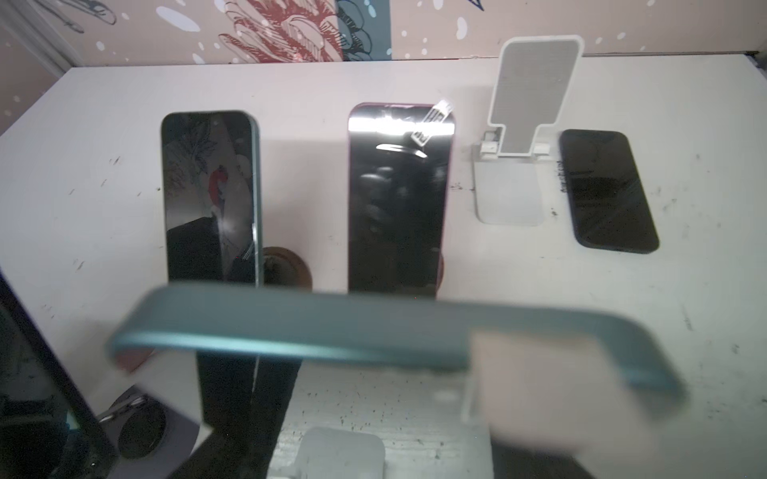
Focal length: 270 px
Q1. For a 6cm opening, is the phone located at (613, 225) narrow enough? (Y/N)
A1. N

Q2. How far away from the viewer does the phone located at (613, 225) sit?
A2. 26.8cm

